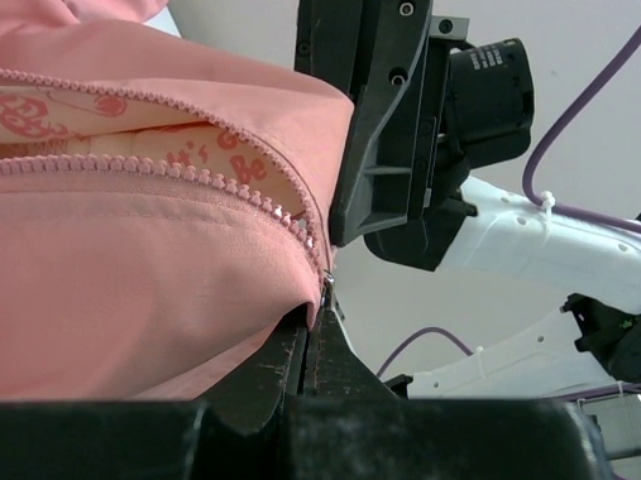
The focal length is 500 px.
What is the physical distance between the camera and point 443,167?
0.325 meters

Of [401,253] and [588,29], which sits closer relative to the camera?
[401,253]

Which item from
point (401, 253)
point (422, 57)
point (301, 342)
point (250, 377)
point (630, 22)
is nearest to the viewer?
point (250, 377)

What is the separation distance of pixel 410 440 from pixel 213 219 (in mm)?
114

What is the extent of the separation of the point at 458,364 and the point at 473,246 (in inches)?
8.27

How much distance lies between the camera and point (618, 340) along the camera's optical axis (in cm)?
40.7

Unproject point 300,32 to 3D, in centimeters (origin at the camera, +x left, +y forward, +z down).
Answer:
(0.9, 23.3, -9.6)

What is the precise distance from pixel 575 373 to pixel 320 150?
394 millimetres

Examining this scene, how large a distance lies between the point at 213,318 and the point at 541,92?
666 mm

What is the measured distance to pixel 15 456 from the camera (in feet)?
0.106

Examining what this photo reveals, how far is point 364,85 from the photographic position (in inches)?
8.08

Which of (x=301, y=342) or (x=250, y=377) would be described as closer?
(x=250, y=377)

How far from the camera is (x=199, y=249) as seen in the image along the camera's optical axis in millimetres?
136

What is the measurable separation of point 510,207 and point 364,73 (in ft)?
0.636

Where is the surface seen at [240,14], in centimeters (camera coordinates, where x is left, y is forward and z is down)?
(10.6, 67.3, -30.1)

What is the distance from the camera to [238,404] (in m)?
0.077

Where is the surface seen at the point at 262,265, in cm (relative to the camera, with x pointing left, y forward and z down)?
(1.5, 13.1, 0.7)

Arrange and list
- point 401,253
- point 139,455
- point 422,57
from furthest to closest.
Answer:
point 401,253
point 422,57
point 139,455

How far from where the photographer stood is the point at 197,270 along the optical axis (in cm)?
13.4

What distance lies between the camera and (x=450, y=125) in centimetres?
30.5

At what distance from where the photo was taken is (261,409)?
2.92 inches

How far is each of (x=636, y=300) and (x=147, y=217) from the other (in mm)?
391

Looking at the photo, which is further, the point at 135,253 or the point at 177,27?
the point at 177,27
